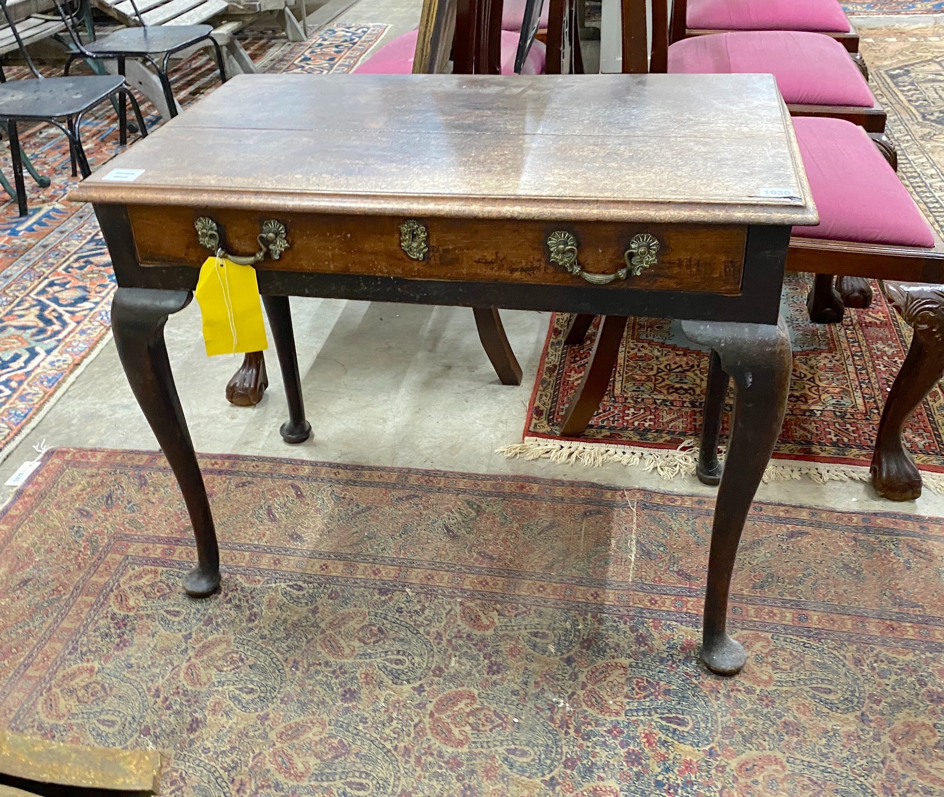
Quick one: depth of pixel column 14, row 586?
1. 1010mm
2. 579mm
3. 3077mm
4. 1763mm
4.
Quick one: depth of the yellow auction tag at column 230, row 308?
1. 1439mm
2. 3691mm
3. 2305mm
1.
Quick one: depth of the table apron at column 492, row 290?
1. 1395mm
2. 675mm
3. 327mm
1.
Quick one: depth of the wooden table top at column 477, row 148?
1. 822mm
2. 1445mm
2.
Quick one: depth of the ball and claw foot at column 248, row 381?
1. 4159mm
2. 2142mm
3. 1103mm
2.
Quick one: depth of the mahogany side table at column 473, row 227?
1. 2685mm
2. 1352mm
2.
